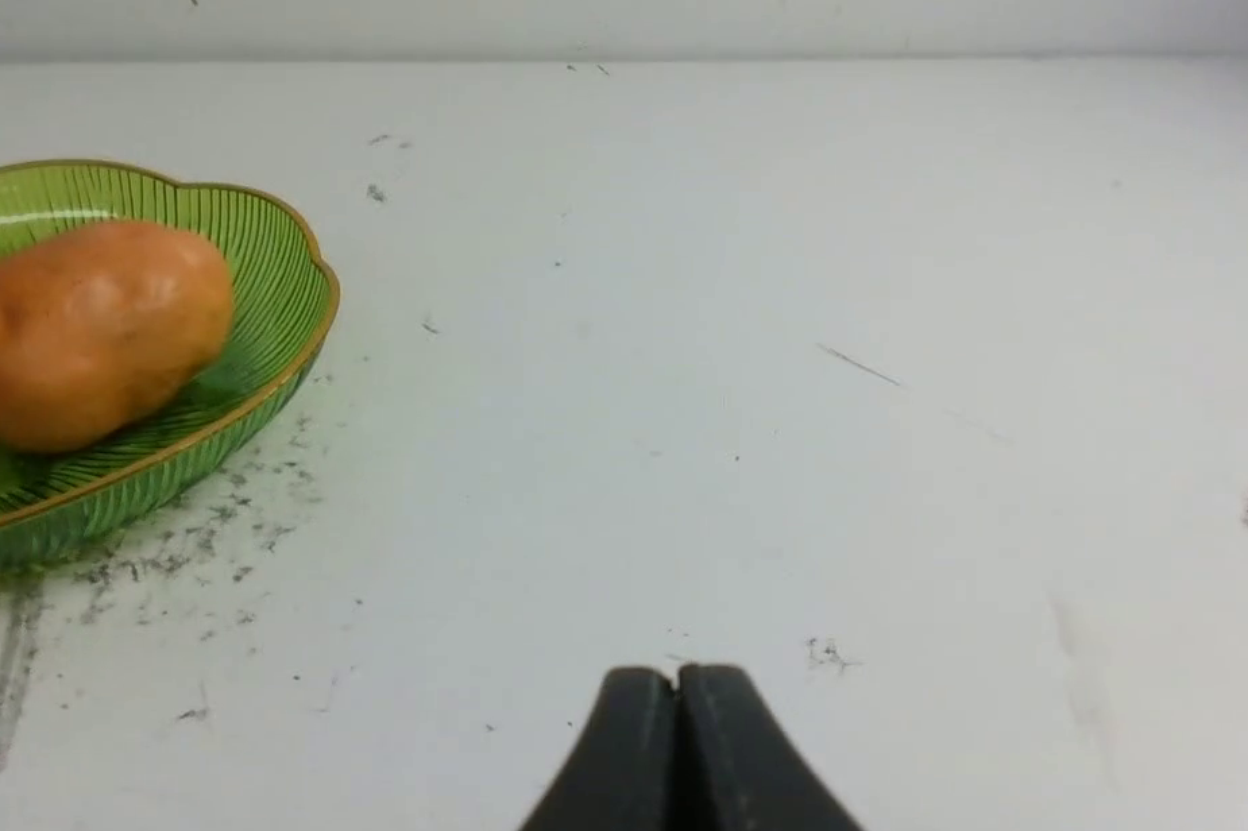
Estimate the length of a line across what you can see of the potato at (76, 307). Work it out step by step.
Real size ≈ 6.2 cm
Edge pixels: (44, 240), (132, 421)
Size in pixels = √((132 − 44)² + (421 − 240)²) = 201 px
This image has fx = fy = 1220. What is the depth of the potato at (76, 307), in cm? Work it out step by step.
Distance = focal length × real size / size in pixels = 1220 × 6.2 / 201 = 37.6 cm
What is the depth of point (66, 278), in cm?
37.4
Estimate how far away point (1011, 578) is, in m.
0.350
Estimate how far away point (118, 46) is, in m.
0.704
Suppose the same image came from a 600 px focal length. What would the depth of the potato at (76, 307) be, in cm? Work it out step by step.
Distance = focal length × real size / size in pixels = 600 × 6.2 / 201 = 18.5 cm
